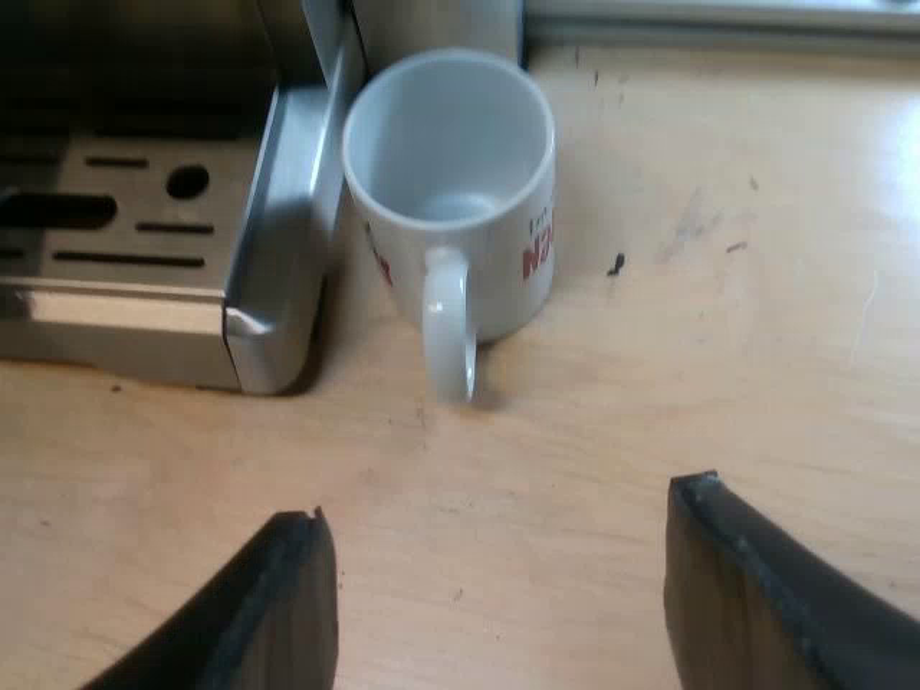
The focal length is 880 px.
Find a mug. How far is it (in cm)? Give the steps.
Pixel: (453, 144)
Opposite edges: (449, 49), (449, 400)
Apparent span = 400 − 49 = 351 px
Real span ≈ 13.8 cm
Depth = focal length × real span / apparent span = 880 × 13.8 / 351 = 34.6 cm
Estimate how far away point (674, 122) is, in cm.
44.1
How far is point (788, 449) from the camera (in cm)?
37.1
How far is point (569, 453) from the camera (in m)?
0.378
